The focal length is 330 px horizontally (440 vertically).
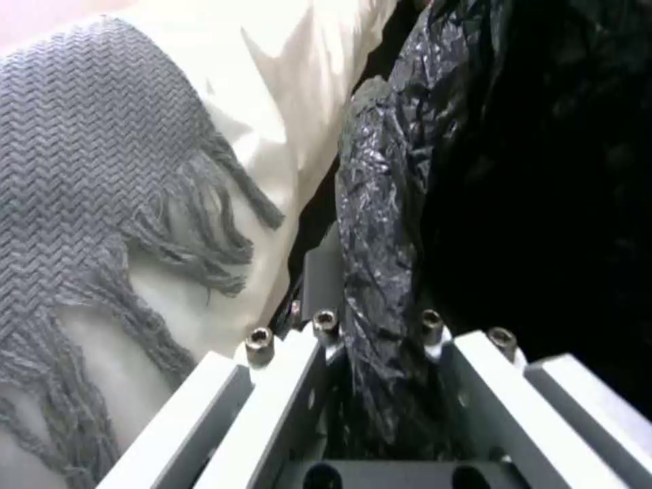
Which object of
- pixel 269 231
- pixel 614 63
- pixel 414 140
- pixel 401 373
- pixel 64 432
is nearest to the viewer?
pixel 401 373

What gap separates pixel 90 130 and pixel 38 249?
7.4 cm

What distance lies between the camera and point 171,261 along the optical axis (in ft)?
0.793

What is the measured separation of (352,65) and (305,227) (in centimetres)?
22.8

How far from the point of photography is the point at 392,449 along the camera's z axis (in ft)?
0.299

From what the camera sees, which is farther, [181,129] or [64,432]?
[181,129]

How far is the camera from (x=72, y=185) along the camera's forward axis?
20.9 centimetres

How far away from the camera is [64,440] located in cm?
17.4

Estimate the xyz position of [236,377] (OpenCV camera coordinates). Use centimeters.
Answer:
(-2.2, 2.5, 8.2)

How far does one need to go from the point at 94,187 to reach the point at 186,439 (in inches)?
8.08

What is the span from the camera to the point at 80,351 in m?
0.188

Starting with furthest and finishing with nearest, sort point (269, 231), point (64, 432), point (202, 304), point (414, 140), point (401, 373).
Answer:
point (269, 231) → point (202, 304) → point (64, 432) → point (414, 140) → point (401, 373)

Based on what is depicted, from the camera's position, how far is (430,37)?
0.405ft

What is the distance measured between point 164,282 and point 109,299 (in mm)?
37

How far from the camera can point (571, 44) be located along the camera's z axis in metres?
0.146

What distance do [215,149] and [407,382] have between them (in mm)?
249

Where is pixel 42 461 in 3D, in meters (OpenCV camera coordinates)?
(-0.144, 0.084, 0.167)

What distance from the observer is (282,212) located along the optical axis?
34.2cm

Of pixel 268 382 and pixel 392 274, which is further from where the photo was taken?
pixel 392 274

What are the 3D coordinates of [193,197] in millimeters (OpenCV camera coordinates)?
(-105, -27, 265)

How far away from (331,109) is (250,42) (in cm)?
14.6

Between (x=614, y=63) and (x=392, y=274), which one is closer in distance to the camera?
(x=392, y=274)

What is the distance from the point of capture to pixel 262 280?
1.032ft
